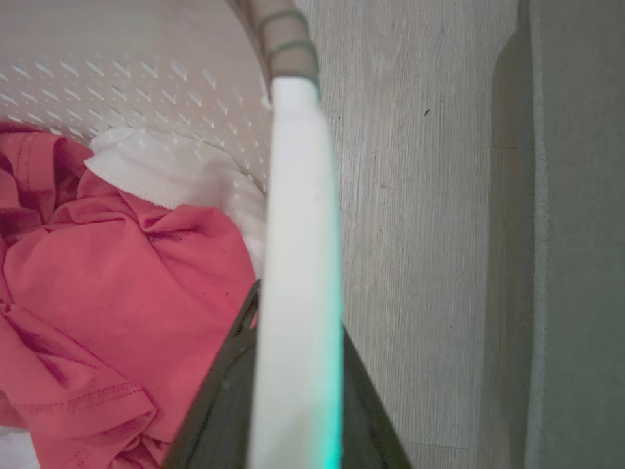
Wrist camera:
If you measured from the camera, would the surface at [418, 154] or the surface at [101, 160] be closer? surface at [101, 160]
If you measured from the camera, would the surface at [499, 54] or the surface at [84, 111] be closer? surface at [84, 111]
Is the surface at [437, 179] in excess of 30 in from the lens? nope
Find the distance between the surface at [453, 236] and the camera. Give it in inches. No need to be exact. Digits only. 13
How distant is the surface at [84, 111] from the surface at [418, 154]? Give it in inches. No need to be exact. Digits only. 12
